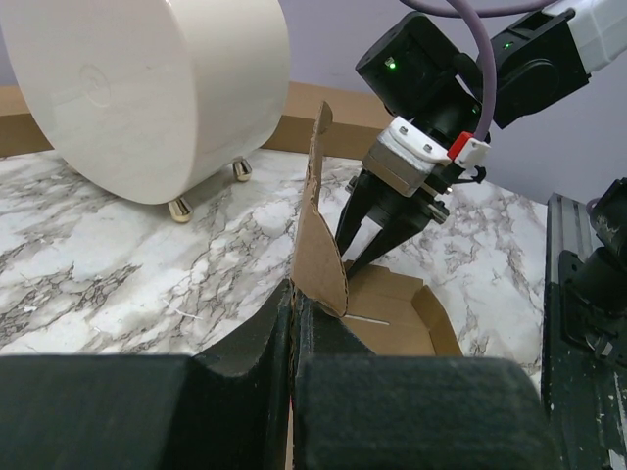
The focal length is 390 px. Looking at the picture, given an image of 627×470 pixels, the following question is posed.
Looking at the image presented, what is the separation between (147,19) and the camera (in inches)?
11.36

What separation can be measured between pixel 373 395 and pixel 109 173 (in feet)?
1.46

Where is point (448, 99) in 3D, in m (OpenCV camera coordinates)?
(0.116, -0.125, 0.338)

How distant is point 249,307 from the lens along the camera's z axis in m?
0.35

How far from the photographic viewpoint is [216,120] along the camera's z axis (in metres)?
0.35

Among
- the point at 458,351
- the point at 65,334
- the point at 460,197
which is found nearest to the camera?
the point at 65,334

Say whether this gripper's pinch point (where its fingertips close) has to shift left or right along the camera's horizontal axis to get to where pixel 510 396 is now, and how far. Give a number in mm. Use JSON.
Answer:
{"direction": "right", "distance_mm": 23}

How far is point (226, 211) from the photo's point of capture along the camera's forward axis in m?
0.46

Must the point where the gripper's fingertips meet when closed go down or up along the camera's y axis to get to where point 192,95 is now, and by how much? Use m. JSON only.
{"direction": "up", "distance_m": 0.136}

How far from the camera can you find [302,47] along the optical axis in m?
0.81

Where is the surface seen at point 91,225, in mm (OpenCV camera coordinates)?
(-233, -15, 393)

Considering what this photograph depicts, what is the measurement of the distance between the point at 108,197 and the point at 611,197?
562mm

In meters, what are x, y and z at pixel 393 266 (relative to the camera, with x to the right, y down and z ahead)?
(0.089, 0.031, 0.448)

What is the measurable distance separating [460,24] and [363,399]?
0.78 m

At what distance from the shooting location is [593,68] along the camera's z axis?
0.29 meters

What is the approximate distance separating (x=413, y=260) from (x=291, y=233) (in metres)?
0.15

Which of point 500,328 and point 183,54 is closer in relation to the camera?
point 183,54

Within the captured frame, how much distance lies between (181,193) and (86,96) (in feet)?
0.40

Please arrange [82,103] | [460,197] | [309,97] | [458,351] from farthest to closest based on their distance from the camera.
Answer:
[309,97]
[460,197]
[82,103]
[458,351]

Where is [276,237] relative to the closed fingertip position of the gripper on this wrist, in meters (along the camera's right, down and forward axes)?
(-0.039, -0.022, 0.296)

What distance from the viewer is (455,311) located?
0.41 m

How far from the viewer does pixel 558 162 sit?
689mm

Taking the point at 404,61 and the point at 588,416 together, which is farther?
the point at 588,416

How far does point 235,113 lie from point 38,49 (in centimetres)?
18.8

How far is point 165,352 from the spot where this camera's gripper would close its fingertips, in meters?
0.20

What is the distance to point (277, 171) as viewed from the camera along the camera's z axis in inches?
22.36

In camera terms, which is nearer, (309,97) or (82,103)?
(82,103)
